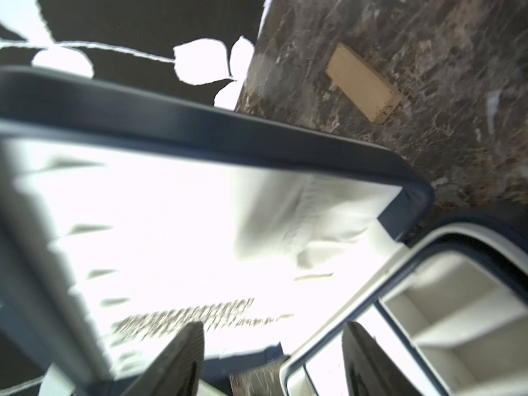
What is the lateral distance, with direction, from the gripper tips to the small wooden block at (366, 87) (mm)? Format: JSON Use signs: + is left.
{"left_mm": -76}

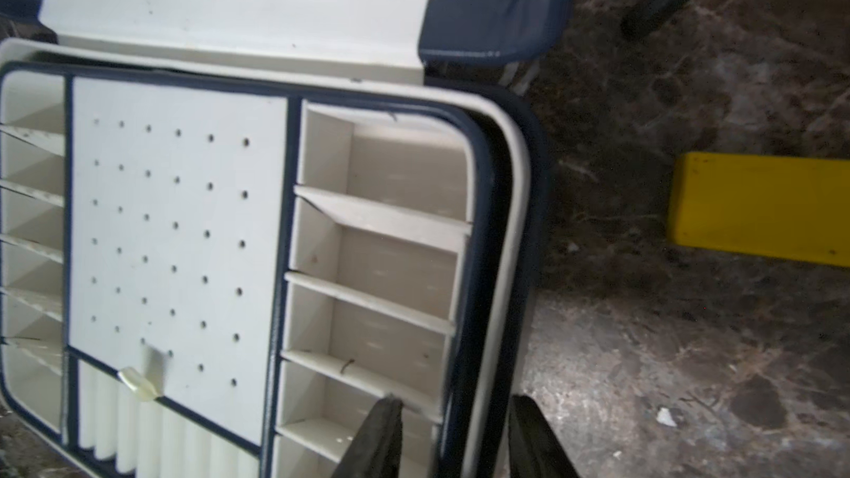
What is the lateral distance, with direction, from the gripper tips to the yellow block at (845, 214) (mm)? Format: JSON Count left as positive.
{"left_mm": -114}

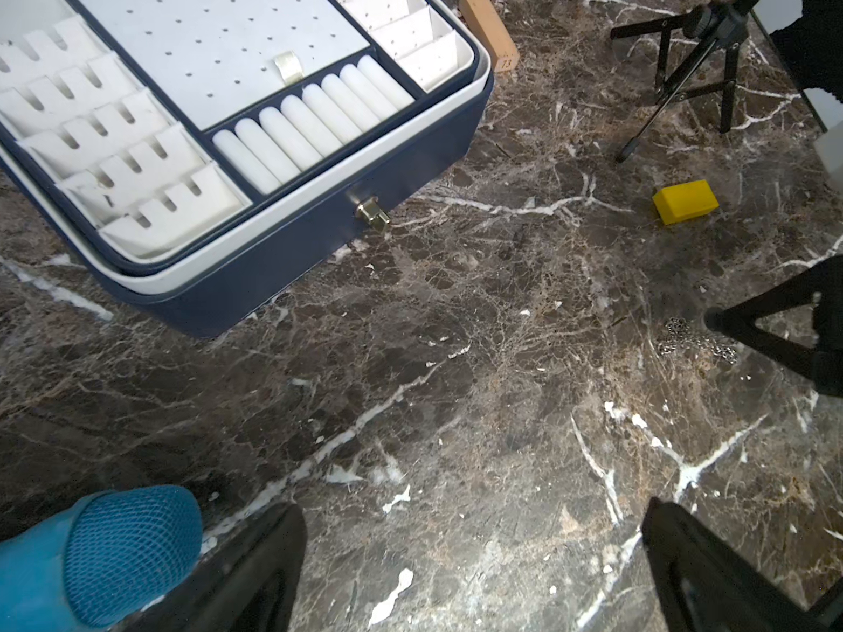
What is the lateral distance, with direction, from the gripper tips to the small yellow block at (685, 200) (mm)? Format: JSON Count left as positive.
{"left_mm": -196}

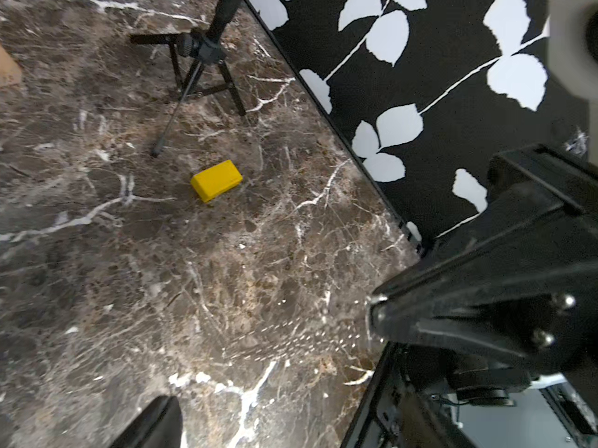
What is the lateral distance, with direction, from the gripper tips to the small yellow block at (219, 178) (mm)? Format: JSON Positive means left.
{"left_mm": 84}

